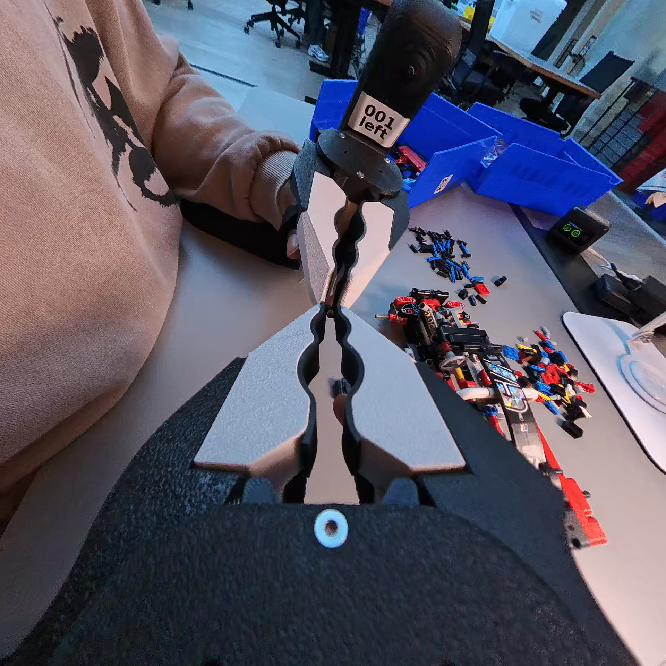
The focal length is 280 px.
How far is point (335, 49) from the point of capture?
2603 mm

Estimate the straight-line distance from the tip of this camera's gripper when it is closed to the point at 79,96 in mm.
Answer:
197

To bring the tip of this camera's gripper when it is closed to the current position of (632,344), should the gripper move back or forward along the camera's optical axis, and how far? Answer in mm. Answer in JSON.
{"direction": "forward", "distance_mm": 254}

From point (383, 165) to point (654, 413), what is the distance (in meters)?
0.433

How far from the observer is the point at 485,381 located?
230mm

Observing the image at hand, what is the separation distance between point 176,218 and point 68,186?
0.412ft

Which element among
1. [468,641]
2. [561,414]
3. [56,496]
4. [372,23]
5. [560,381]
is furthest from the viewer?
[372,23]

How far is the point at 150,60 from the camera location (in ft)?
0.829

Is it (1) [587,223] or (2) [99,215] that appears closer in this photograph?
(2) [99,215]

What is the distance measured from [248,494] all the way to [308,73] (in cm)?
412.6

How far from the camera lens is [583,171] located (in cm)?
55.0

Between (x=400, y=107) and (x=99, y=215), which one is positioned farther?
(x=400, y=107)

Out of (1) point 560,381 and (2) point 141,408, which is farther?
(1) point 560,381

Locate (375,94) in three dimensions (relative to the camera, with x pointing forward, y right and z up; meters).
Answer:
(0.188, 0.029, 0.160)

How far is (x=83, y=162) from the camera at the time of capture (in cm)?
15.8

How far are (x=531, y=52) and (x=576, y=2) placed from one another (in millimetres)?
2470

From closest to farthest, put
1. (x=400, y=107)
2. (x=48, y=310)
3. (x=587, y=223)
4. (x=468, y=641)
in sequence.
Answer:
(x=468, y=641) → (x=48, y=310) → (x=400, y=107) → (x=587, y=223)

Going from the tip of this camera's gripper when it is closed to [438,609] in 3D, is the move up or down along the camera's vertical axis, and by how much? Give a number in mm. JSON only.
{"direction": "down", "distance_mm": 55}

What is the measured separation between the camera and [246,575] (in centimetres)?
4.4

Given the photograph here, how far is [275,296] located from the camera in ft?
0.960

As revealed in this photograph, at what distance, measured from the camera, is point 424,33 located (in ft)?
0.498

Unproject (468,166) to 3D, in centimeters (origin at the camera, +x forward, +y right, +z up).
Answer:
(52.2, 25.3, 31.2)

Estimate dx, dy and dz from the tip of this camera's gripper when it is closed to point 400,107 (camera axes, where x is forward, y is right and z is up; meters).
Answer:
(0.038, 0.046, 0.140)

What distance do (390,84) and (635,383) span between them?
45.0 cm

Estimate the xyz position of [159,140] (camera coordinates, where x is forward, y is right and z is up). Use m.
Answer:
(0.273, -0.170, 0.188)

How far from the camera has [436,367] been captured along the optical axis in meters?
0.264

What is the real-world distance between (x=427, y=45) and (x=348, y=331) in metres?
0.172
